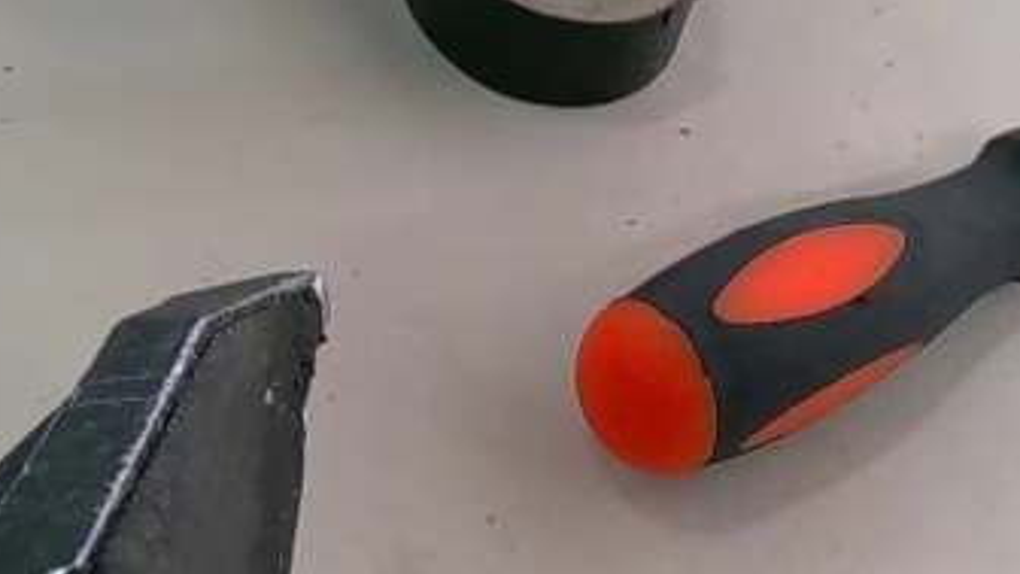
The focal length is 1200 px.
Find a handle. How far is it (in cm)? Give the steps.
Location: (830, 308)
Edge pixels: (799, 211), (883, 379)
Size in pixels = sqrt((883 - 799)^2 + (379 - 211)^2) = 188 px
Real size: about 2.5 cm
Distance from the camera = focal length * real size / size in pixels = 1200 * 2.5 / 188 = 16.0 cm
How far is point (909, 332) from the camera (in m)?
0.163
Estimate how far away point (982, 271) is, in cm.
17.6
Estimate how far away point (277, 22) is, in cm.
18.7
